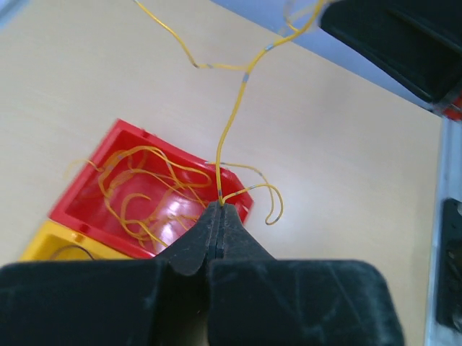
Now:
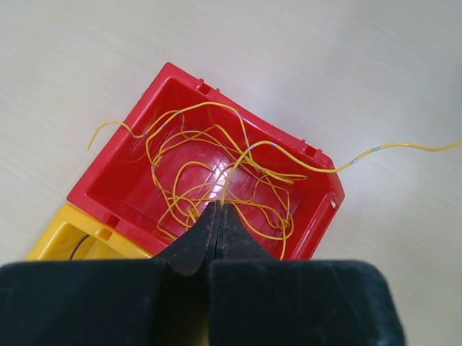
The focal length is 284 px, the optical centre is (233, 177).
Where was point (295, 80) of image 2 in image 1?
[216, 127]
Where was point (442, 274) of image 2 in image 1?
hidden
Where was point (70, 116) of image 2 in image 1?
[35, 162]
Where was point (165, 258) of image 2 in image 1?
on the gripper
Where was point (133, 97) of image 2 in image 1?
[89, 145]
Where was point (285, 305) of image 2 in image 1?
on the gripper
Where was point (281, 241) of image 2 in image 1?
hidden
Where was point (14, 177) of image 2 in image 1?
out of view
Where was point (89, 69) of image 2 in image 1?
[51, 125]
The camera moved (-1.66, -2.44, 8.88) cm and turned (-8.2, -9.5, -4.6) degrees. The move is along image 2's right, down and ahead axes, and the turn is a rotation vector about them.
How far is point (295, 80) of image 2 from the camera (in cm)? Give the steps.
In image 1: (216, 127)
Lens distortion: small
Without the rotation = (216, 127) rotated by (8.2, 9.5, 4.6) degrees = (269, 84)
Disparity in x = 269 − 295 = -26 px
Pixels from centre = 269 − 233 = 36 px
Depth = (focal length × move right − pixels from centre × move ahead) / disparity = (284 × (-1.66) − 36 × 8.88) / (-26) = (-471.44 − 319.68) / (-26) = -791.12 / (-26) = 30.4 cm
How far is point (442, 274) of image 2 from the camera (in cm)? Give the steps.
In image 1: hidden, so can't triangulate
Estimated depth ≈ 27.9 cm
